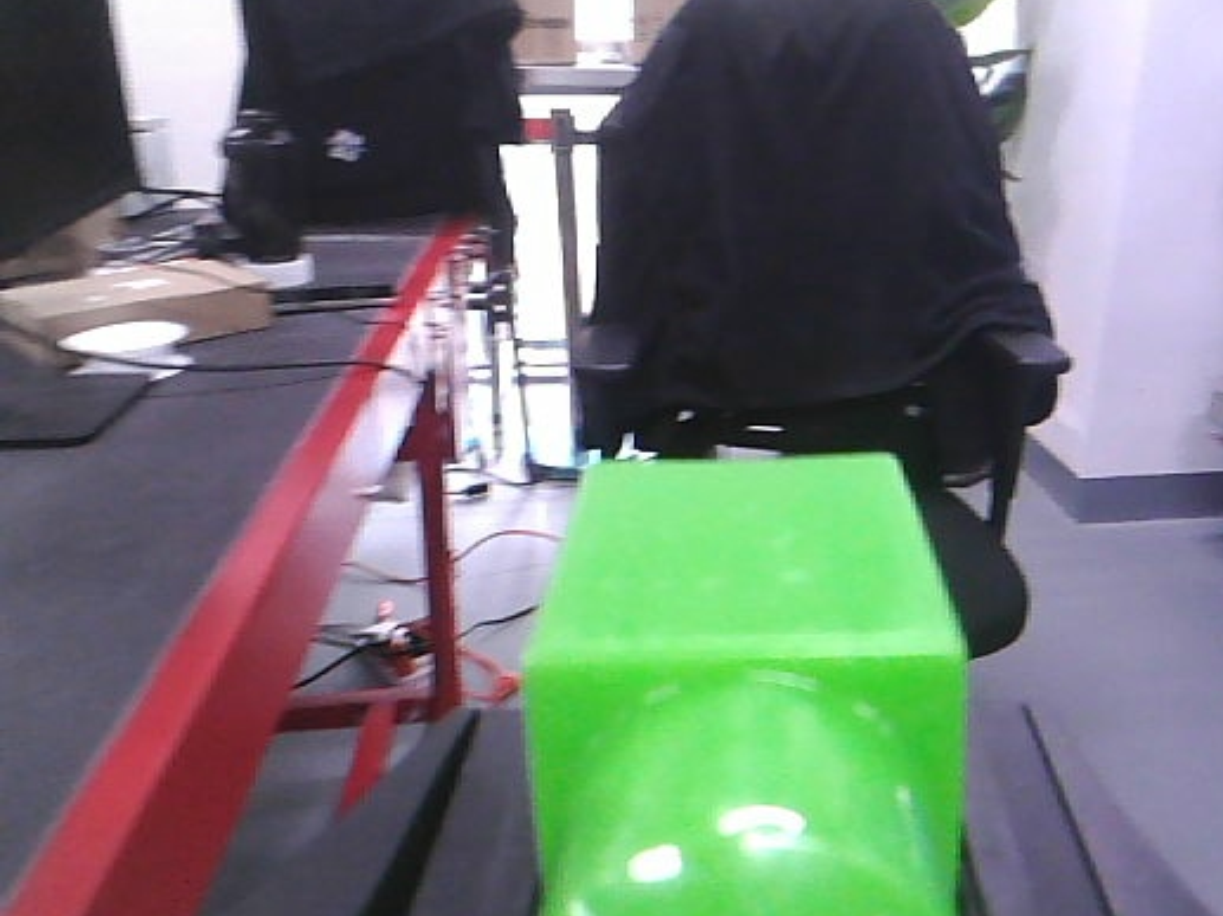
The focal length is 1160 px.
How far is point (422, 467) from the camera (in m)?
1.593
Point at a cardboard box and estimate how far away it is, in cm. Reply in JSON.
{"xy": [131, 301], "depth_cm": 119.8}
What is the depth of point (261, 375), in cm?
113.9
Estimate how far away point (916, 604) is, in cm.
9.0
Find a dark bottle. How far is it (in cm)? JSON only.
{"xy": [259, 183], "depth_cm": 143.2}
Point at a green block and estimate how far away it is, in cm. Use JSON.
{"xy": [736, 597], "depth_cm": 9.1}
